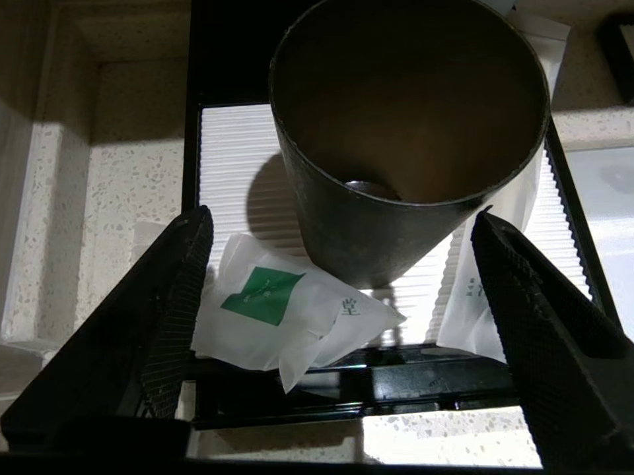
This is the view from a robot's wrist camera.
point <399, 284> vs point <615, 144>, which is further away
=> point <615, 144>
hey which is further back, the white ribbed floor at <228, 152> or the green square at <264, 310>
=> white ribbed floor
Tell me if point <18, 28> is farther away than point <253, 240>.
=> Yes.
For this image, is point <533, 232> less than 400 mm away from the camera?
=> Yes.
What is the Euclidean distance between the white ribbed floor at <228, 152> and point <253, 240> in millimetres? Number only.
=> 58
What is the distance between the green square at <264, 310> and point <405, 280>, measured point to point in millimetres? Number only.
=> 81
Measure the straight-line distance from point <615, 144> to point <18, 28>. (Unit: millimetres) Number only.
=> 435
